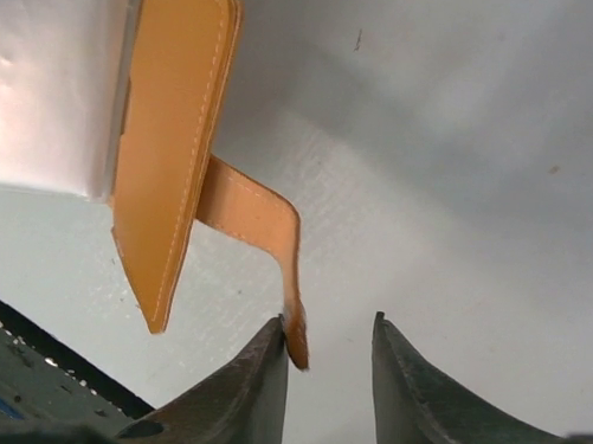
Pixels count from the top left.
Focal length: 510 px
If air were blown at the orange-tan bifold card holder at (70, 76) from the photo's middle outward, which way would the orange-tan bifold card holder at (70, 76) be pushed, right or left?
Left.

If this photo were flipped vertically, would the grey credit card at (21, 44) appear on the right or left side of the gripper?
Left.

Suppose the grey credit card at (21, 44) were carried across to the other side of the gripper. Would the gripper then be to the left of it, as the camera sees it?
Yes.

